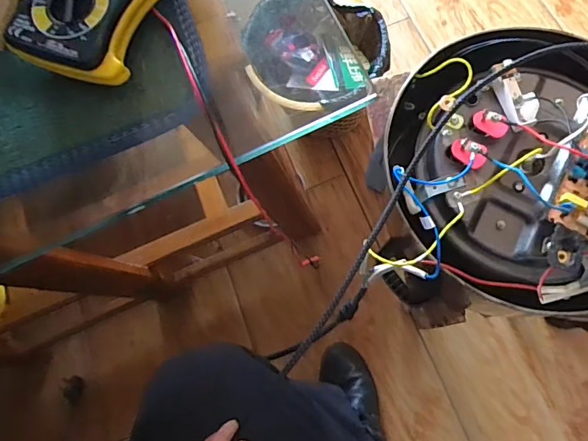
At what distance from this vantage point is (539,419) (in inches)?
32.08

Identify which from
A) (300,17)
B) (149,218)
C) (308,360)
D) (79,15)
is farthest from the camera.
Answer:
(149,218)

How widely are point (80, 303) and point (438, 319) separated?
713 mm

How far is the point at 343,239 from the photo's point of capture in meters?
0.953

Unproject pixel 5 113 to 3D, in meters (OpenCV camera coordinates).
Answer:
(-0.185, -0.073, 0.316)

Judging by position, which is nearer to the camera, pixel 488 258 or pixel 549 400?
pixel 488 258

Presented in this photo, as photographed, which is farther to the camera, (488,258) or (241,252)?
(241,252)

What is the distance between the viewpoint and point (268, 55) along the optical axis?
0.819m

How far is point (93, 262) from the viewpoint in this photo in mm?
665

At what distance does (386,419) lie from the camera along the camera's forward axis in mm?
869

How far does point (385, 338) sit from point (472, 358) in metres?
0.161

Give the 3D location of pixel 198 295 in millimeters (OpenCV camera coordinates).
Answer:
(-179, 139, 962)

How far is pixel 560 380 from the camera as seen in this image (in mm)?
816

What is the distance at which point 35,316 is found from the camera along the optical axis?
89.3 cm

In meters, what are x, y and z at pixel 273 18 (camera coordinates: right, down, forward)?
(-0.035, -0.375, 0.806)

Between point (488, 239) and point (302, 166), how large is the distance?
2.082 feet

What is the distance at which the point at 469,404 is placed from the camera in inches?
32.96

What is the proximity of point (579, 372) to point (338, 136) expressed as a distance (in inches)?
25.63

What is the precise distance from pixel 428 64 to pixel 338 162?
57.1 centimetres

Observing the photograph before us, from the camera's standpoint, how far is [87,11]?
0.290 m

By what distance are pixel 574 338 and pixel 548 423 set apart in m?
0.154

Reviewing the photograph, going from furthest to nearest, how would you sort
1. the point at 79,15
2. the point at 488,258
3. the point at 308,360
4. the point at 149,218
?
the point at 149,218, the point at 308,360, the point at 488,258, the point at 79,15
